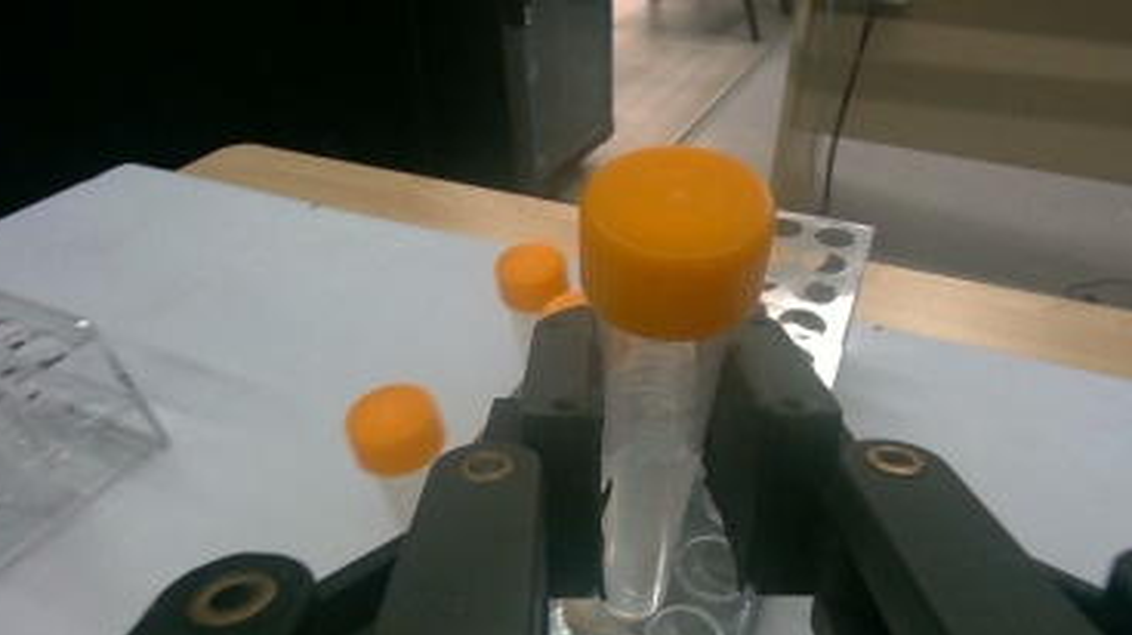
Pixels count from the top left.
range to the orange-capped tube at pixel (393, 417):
15 cm
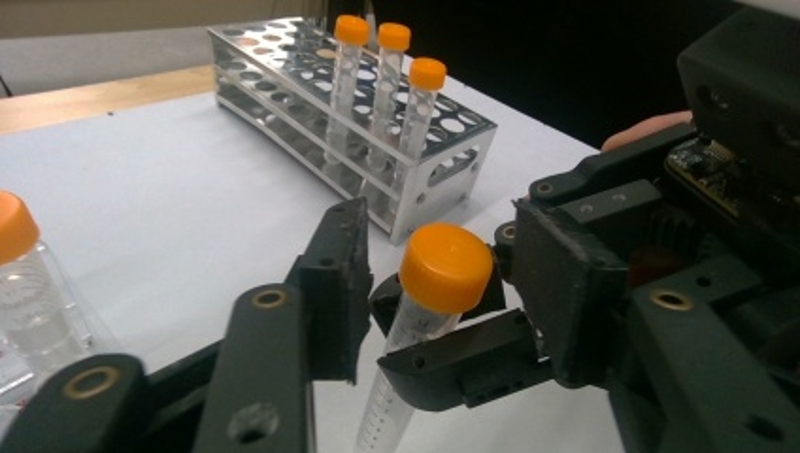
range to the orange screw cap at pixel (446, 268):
9 cm
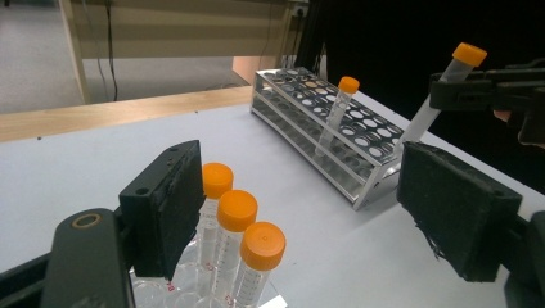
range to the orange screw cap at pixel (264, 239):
13 cm
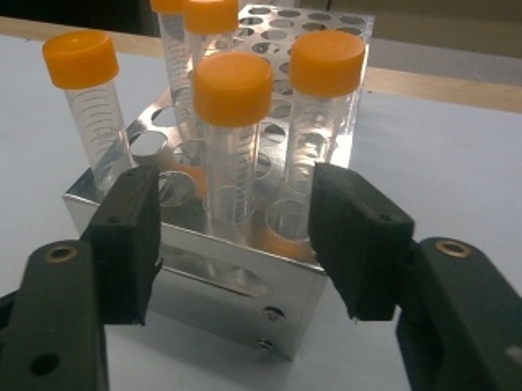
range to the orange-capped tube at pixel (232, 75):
9 cm
